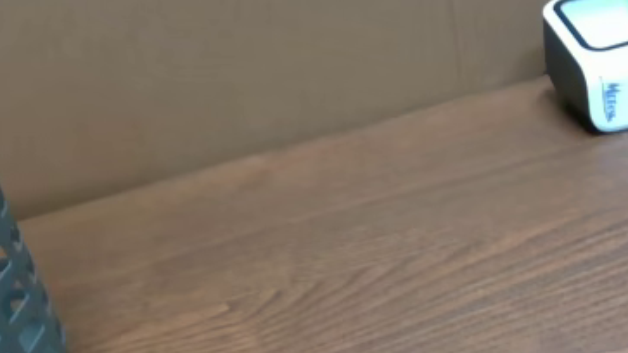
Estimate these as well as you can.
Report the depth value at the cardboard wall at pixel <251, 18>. 58.6 centimeters
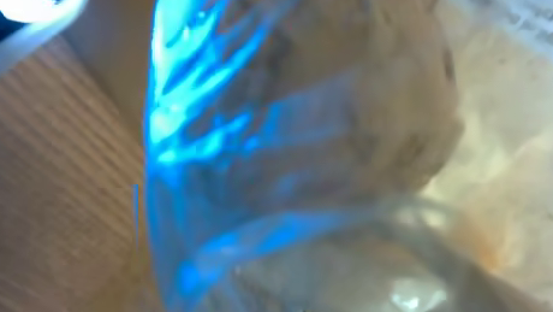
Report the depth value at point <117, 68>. 26.1 centimeters
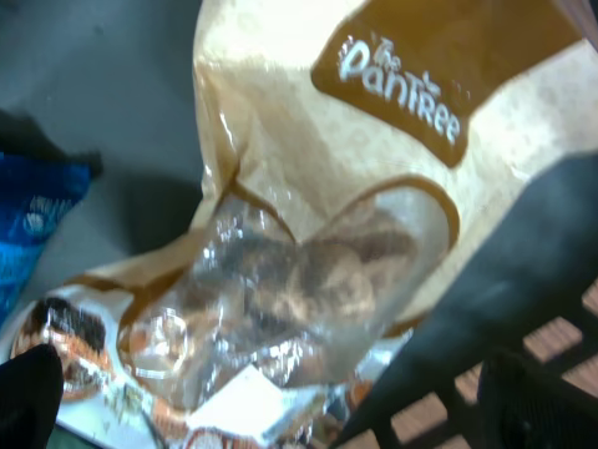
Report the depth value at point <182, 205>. 17.1 centimeters
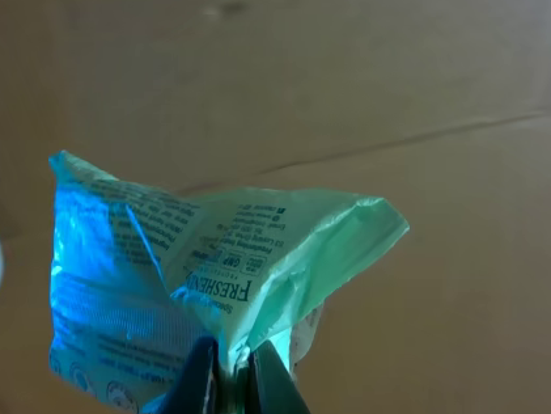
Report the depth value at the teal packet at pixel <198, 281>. 9.6 centimeters
